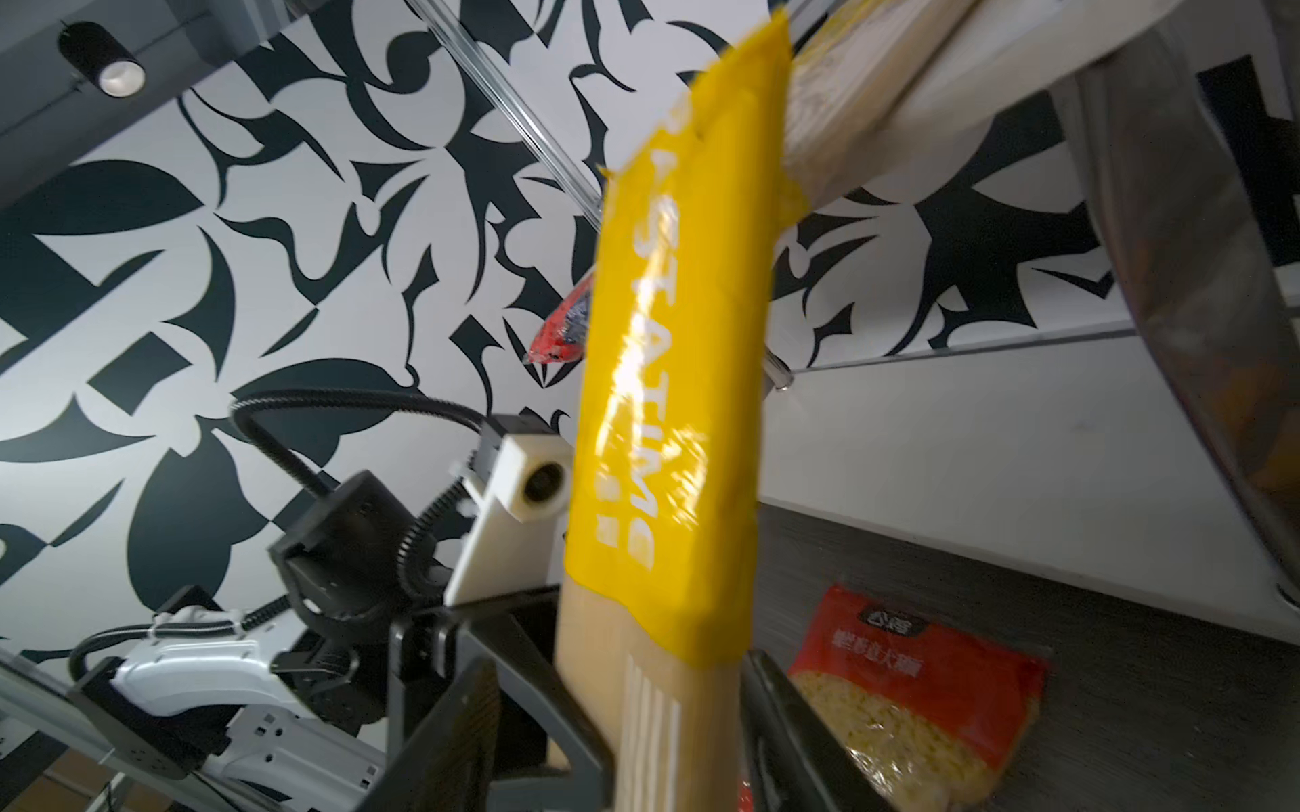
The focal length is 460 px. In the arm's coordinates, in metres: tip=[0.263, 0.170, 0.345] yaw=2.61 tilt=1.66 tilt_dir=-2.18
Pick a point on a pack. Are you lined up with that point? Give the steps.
Pack: at (674, 421)
Going straight down, the gripper lands: below the picture
Offset right in the picture ≈ 0.034 m
Offset up in the picture ≈ 0.039 m
Picture right, in the arm's axes = (cos(yaw), sin(yaw)) = (cos(2.61), sin(2.61)) = (-0.862, 0.507)
Picture up, in the arm's axes = (-sin(yaw), cos(yaw)) = (-0.507, -0.862)
Move = offset right × picture right + offset up × picture up = 0.034 × (-0.862, 0.507) + 0.039 × (-0.507, -0.862) = (-0.049, -0.016) m
New position = tip + move = (0.263, 0.170) + (-0.049, -0.016) = (0.214, 0.154) m
Length of the move = √((-0.049)² + (-0.016)²) = 0.052 m
Lined up (within 0.02 m)? 0.052 ≥ 0.02, so no
